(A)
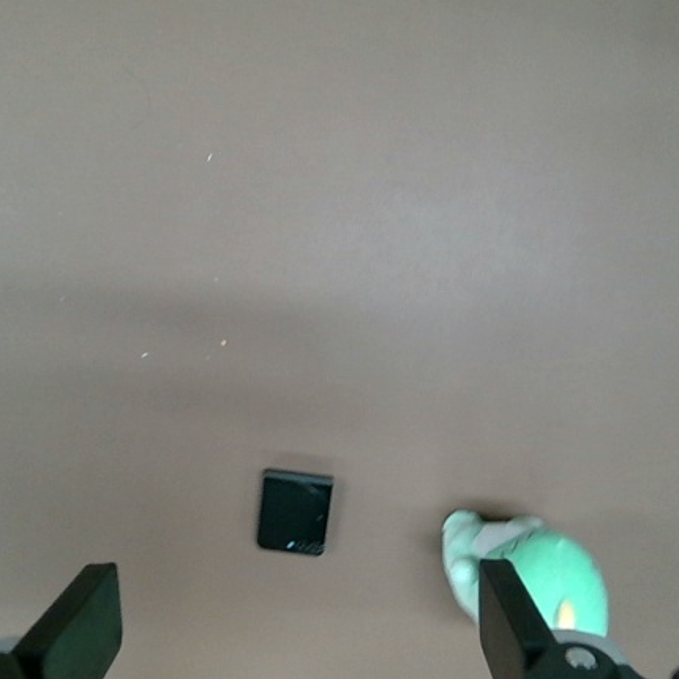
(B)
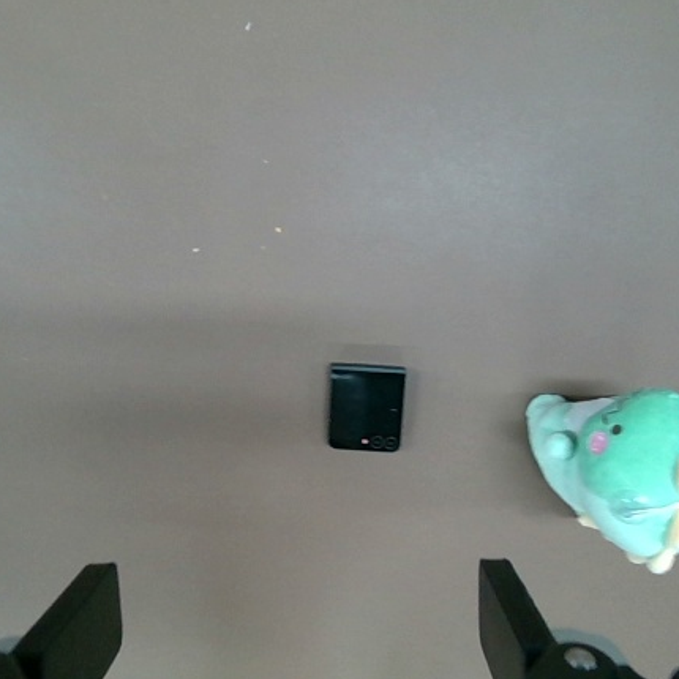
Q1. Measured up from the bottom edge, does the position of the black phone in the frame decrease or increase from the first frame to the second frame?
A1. Increase

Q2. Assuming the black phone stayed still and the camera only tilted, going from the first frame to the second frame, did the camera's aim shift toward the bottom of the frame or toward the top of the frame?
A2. Toward the bottom of the frame

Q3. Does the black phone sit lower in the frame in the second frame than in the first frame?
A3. No

